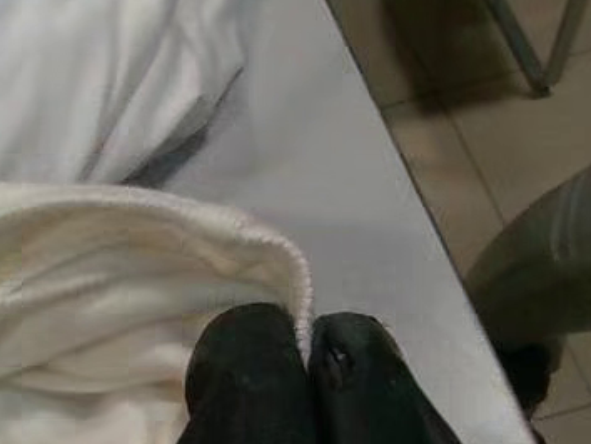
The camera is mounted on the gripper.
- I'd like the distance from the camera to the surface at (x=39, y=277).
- 4.0 inches
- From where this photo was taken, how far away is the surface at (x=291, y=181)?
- 8.0 inches
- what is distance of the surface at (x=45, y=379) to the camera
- 4.4 inches
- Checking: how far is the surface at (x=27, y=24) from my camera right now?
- 7.6 inches
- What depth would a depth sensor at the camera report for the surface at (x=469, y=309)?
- 7.0 inches
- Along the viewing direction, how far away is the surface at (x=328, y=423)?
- 2.8 inches
